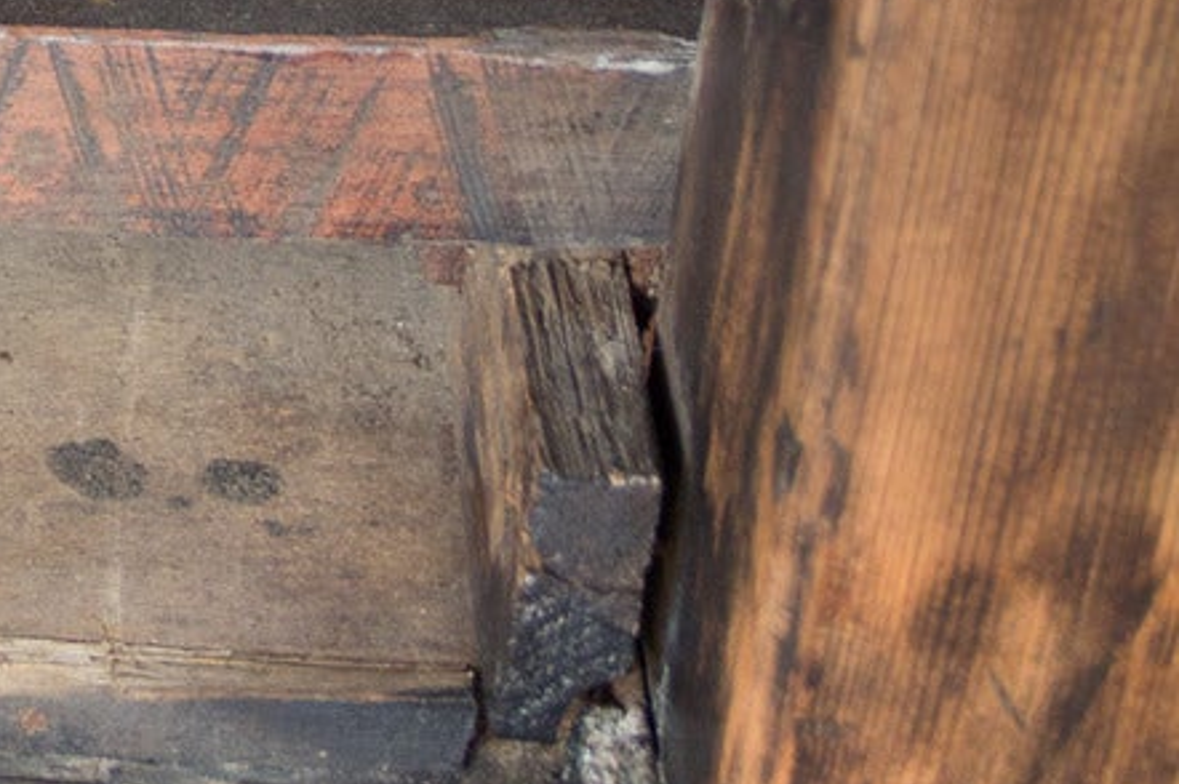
Question: Measure the small wooden block at (558, 481) for me, longest side.
(a) 19 cm (b) 10 cm
Answer: (b) 10 cm

Question: Tell me the width of the small wooden block at (558, 481) in the real world.
(a) 12 cm (b) 4 cm (c) 2 cm (d) 7 cm
Answer: (b) 4 cm

Question: how far away is the small wooden block at (558, 481) from the camera in this shot
(a) 70 cm (b) 149 cm
Answer: (b) 149 cm

